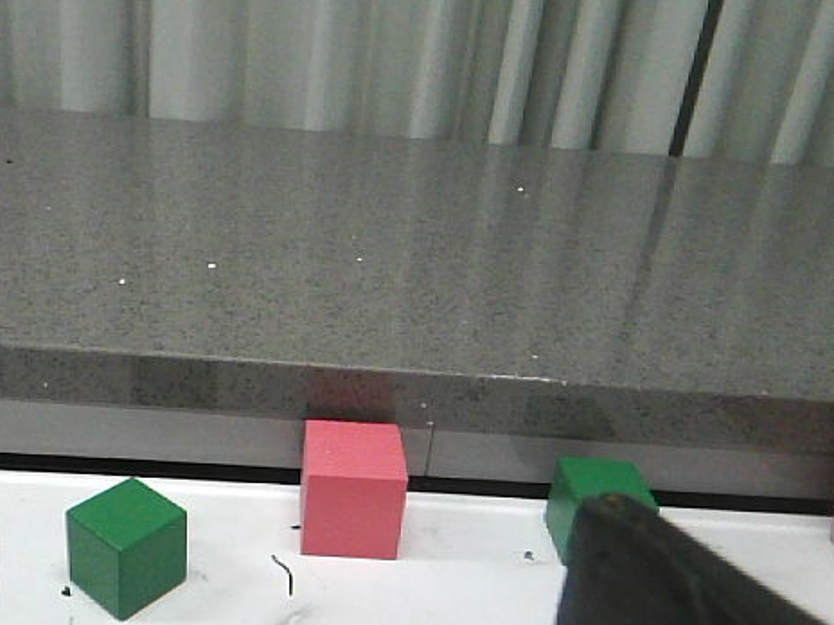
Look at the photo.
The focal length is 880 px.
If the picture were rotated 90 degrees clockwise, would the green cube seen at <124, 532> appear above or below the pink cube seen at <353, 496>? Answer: above
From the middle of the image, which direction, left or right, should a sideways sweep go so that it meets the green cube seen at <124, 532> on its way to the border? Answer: left
